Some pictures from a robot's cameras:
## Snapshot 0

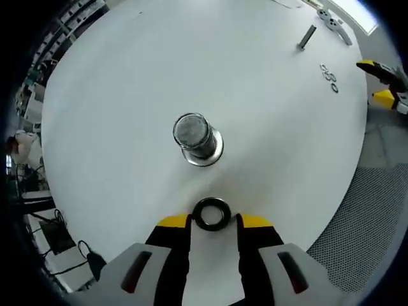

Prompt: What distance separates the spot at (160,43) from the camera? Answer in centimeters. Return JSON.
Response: {"estimate_cm": 14.9}

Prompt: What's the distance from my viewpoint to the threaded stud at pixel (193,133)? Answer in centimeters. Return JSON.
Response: {"estimate_cm": 6.4}

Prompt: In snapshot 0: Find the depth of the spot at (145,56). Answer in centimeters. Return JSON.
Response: {"estimate_cm": 14.8}

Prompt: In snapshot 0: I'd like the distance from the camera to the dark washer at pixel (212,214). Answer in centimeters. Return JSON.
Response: {"estimate_cm": 12.9}

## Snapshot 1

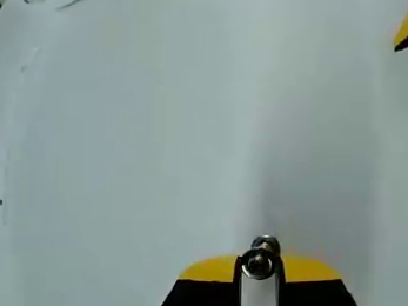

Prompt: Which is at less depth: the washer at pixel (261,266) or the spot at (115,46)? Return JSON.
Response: {"estimate": "washer at pixel (261,266)"}

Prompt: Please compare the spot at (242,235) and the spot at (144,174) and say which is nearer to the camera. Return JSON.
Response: {"estimate": "spot at (242,235)"}

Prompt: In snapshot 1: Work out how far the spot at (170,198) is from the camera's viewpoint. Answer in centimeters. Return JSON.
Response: {"estimate_cm": 20.8}

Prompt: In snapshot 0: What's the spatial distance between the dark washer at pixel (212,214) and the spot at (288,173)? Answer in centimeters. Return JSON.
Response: {"estimate_cm": 9.3}

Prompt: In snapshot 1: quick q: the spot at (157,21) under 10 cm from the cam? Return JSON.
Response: {"estimate": false}

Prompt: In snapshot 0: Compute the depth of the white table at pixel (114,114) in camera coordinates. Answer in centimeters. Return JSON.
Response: {"estimate_cm": 14.2}

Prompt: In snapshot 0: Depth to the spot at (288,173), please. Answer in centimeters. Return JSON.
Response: {"estimate_cm": 12.9}

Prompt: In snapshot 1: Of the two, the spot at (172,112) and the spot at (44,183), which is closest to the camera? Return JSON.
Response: {"estimate": "spot at (172,112)"}

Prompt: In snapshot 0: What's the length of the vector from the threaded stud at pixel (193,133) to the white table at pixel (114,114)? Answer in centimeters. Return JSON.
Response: {"estimate_cm": 15.2}

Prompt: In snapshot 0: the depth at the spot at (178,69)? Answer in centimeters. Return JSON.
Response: {"estimate_cm": 14.3}

